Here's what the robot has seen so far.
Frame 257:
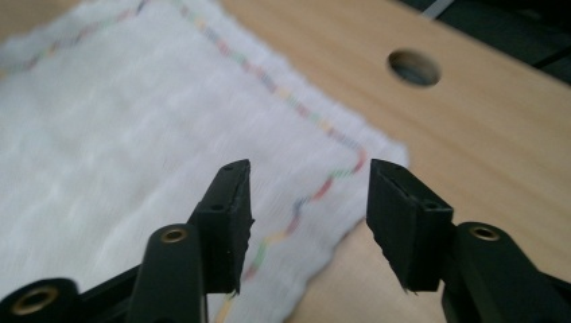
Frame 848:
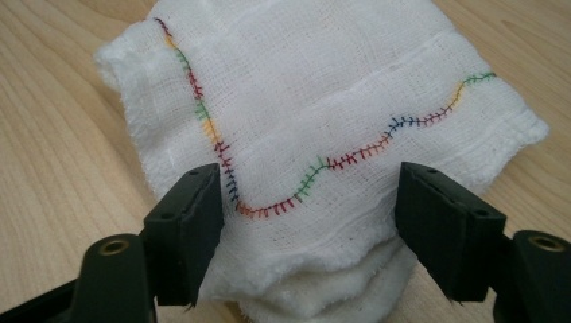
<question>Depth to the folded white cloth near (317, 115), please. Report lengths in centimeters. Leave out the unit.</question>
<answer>10</answer>
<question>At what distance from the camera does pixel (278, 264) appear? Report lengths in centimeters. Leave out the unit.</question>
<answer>8</answer>
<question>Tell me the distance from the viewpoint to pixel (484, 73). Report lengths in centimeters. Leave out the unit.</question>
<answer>11</answer>
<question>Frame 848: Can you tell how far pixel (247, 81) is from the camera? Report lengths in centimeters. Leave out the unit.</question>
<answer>10</answer>
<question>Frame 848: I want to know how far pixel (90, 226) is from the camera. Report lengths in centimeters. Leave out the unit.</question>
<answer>11</answer>
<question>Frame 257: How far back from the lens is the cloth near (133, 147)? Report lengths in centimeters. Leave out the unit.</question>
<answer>19</answer>
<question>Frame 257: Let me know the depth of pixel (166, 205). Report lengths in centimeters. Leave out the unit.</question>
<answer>17</answer>
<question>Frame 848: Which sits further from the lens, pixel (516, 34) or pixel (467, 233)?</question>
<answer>pixel (516, 34)</answer>
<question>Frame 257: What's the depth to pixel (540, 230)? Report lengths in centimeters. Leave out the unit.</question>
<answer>19</answer>
